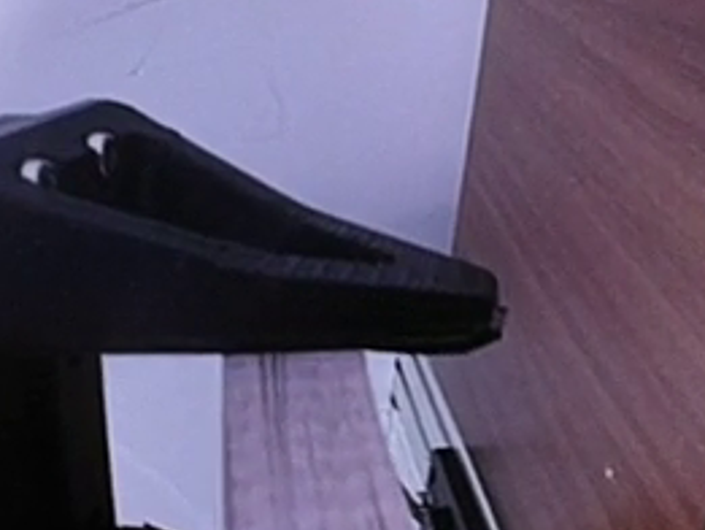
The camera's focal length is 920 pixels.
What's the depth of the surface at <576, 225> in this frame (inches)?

Approximately 13.4 inches.

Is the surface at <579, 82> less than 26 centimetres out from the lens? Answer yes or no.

No.

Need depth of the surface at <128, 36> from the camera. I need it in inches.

Approximately 18.4 inches.

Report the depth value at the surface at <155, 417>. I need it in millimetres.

Approximately 605 millimetres.

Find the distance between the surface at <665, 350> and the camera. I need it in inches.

Approximately 10.7 inches.

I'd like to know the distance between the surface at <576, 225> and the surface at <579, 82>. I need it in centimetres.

Approximately 5.4 centimetres.

